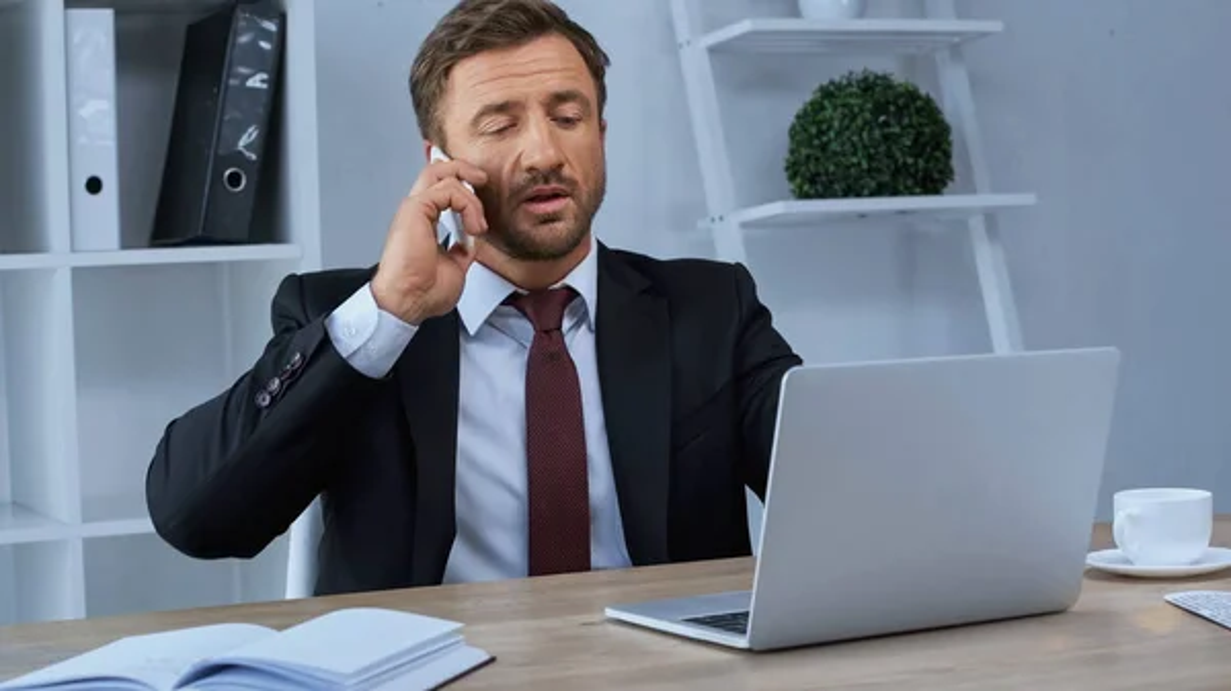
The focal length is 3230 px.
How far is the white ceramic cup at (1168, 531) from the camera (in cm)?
287.1
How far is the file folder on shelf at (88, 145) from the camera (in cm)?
364.4
